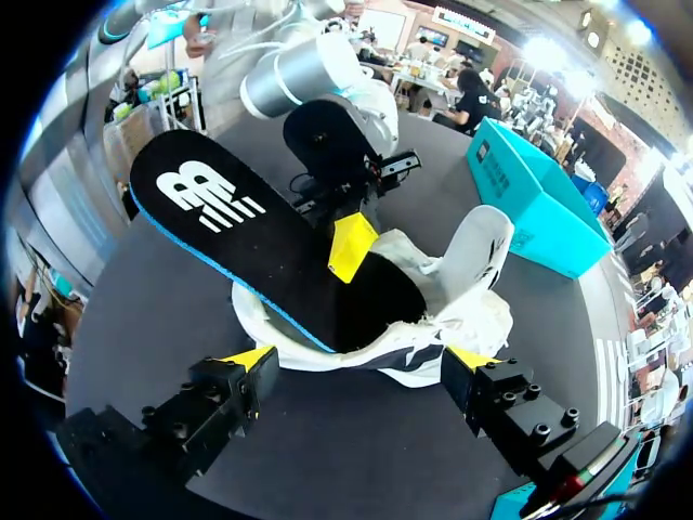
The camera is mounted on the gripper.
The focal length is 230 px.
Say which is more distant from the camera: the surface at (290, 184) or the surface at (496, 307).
the surface at (290, 184)
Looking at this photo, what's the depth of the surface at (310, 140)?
roughly 171 millimetres
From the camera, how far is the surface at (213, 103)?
roughly 536 millimetres
